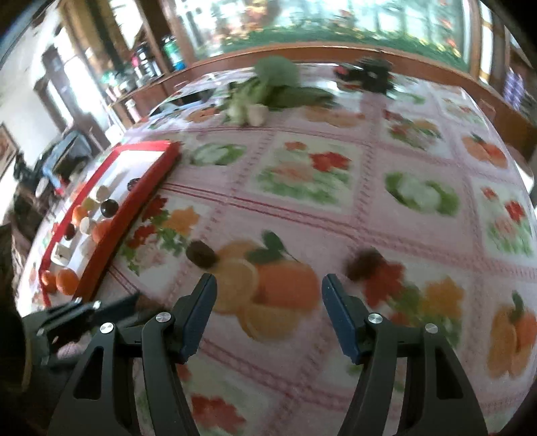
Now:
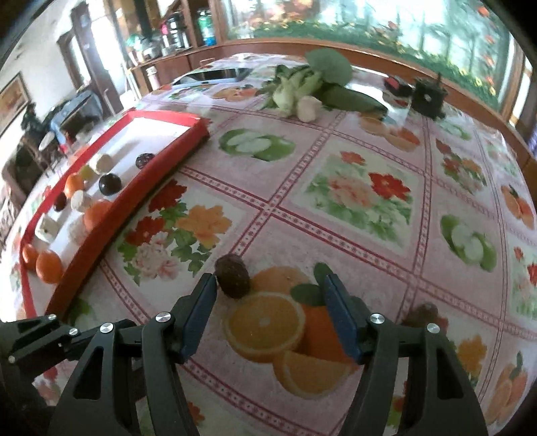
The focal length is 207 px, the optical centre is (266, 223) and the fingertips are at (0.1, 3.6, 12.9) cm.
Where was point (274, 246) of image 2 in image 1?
[231, 226]
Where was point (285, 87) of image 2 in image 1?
[236, 101]
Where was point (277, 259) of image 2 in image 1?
[234, 235]
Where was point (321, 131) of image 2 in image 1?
[268, 131]
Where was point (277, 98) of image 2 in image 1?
[230, 112]
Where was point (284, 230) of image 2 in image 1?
[239, 213]
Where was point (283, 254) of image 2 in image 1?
[239, 230]
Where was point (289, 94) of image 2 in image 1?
[238, 107]
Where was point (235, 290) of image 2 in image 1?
[204, 263]
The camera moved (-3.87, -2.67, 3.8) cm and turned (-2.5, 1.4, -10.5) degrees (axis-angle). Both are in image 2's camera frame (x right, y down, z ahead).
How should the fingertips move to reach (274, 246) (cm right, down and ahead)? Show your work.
Same point in image 1: (231, 226)
Lens distortion: small
With the camera's turn undone = (231, 226) rotated by (2.5, -1.4, 10.5) degrees = (227, 210)
Shift in x = 227 - 274 = -47 px
Pixels from centre = 227 - 266 = -39 px
Depth = (focal length · move right - pixels from centre · move ahead) / shift = (207 · (-3.87) - (-39) · 3.8) / (-47) = (-801.09 - (-148.2)) / (-47) = -652.89 / (-47) = 13.9 cm
Right of the camera = (x - centre x) · depth / focal length = (274 - 266) · 13.9 / 207 = 0.5 cm
Down from the camera = (y - centre y) · depth / focal length = (246 - 223) · 13.9 / 207 = 1.5 cm
Offset = (right, down, depth) - fingertips = (0.5, 1.5, 13.9) - (0.1, 3.6, 12.9) = (0.4, -2.1, 1.0) cm
Is that point where the fingertips would close? maybe
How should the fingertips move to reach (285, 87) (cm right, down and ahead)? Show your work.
Same point in image 1: (236, 101)
Lens distortion: too large to triangulate
Depth by eye ≈ 20.8 cm
Right of the camera ≈ 2.3 cm
Down from the camera ≈ -16.4 cm
Offset = (right, down, depth) - fingertips = (2.3, -16.4, 20.8) - (0.1, 3.6, 12.9) = (2.2, -20.0, 7.9) cm
Is that point where the fingertips would close? no
